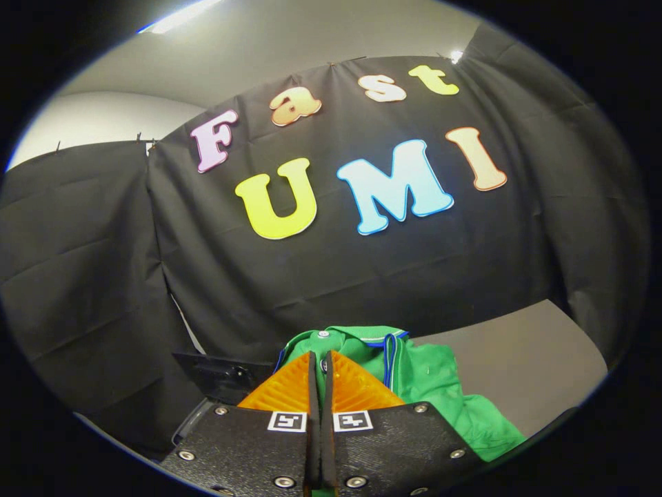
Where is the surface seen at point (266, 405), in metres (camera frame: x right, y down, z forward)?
(-0.029, 0.082, 0.076)

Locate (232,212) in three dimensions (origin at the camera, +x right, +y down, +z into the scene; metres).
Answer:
(-0.401, -0.174, 0.855)

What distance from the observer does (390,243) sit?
76.6 centimetres

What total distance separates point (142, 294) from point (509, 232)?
148.5 centimetres

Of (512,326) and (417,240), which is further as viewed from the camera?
(417,240)

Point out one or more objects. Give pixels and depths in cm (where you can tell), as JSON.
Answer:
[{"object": "green garment", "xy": [429, 386]}, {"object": "dark glossy panel", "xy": [223, 376], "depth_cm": 36.8}]

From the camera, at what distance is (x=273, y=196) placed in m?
0.84

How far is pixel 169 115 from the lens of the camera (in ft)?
4.36

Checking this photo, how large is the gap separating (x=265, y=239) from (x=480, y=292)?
0.85m

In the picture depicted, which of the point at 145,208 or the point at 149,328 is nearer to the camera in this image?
the point at 149,328

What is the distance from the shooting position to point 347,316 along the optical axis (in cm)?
80.7

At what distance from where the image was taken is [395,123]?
709mm

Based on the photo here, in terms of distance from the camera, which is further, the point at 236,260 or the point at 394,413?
the point at 236,260

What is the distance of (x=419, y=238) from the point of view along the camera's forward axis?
737 mm

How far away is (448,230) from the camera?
704mm

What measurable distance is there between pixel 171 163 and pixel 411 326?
1400 millimetres

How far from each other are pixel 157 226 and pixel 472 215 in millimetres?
1332

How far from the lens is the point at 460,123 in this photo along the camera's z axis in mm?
630
